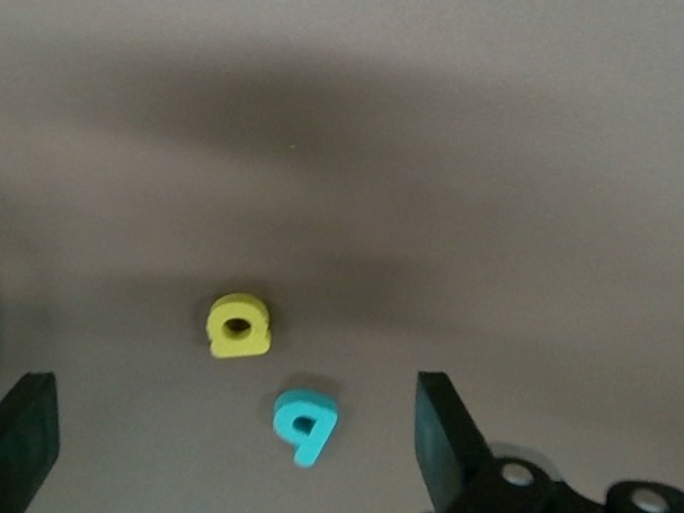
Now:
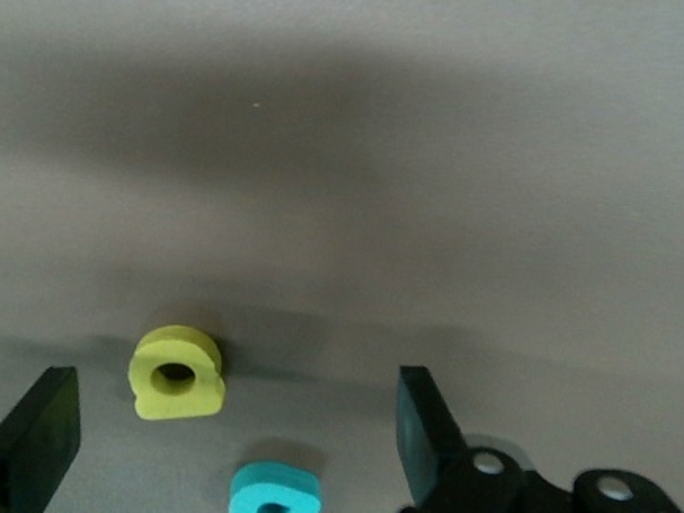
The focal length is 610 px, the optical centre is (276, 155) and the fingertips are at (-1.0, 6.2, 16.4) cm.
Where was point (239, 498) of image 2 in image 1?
[280, 413]
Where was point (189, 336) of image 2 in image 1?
[247, 299]
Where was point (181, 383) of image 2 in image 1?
[242, 332]
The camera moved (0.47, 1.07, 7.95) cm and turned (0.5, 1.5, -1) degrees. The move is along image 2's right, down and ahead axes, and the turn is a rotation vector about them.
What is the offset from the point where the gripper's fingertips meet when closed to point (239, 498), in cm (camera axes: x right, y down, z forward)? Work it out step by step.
Match in image 1: (280, 413)
Lens distortion: small
With the camera's turn undone = (280, 413) rotated by (-0.5, -1.5, 1) degrees = (259, 419)
Disparity in y = 419 - 498 = -79 px
Pixels from centre = 419 - 155 = 264 px
Depth = (focal length × move down - pixels from centre × move ahead) / disparity = (610 × 1.07 - 264 × 7.95) / (-79) = (652.7 - 2098.8) / (-79) = -1446.1 / (-79) = 18.3 cm
Right of the camera = (x - centre x) × depth / focal length = (239 - 276) × 18.3 / 610 = -1.1 cm
Down from the camera = (y - centre y) × depth / focal length = (498 - 155) × 18.3 / 610 = 10.3 cm
From the fingertips = (right, down, depth) - fingertips = (-1.1, 10.3, 18.3) - (-1.0, 6.2, 16.4) = (-0.1, 4.1, 1.9) cm
Would the fingertips close on that exact spot? no
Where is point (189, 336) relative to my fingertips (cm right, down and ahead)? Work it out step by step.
Match in image 1: (247, 299)
Lens distortion: small
With the camera's turn undone = (247, 299) rotated by (-0.5, -1.5, 1) degrees = (228, 304)
Disparity in x = 228 - 189 = 39 px
Pixels from centre = 228 - 276 = -48 px
Depth = (focal length × move right - pixels from centre × move ahead) / disparity = (610 × 0.47 - (-48) × 7.95) / 39 = (286.7 - (-381.6)) / 39 = 668.3 / 39 = 17.1 cm
Right of the camera = (x - centre x) × depth / focal length = (189 - 276) × 17.1 / 610 = -2.4 cm
Down from the camera = (y - centre y) × depth / focal length = (336 - 155) × 17.1 / 610 = 5.1 cm
From the fingertips = (right, down, depth) - fingertips = (-2.4, 5.1, 17.1) - (-1.0, 6.2, 16.4) = (-1.4, -1.1, 0.7) cm
Would the fingertips close on that exact spot? maybe
